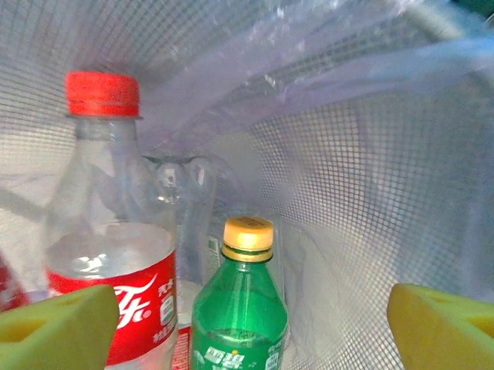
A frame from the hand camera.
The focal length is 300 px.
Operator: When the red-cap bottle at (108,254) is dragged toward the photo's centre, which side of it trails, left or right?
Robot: left
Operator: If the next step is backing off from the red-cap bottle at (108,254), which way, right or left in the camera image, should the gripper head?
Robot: right
